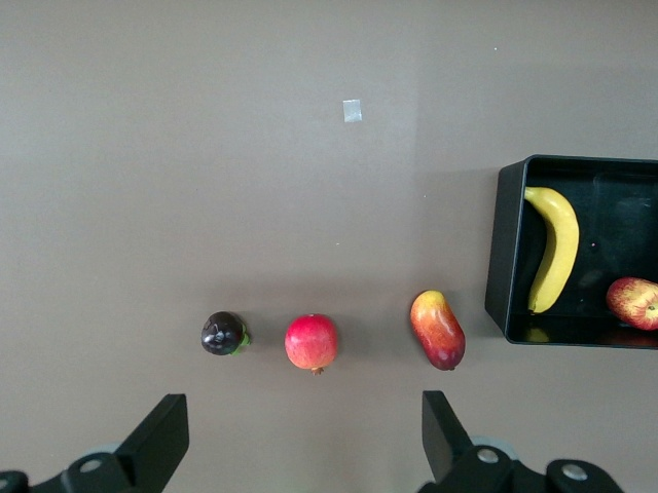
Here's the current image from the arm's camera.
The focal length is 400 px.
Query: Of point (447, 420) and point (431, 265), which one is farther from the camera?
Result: Point (431, 265)
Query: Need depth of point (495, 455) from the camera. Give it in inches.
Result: About 4.1 inches
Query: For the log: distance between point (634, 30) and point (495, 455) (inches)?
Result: About 26.6 inches
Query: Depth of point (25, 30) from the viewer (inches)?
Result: About 21.6 inches
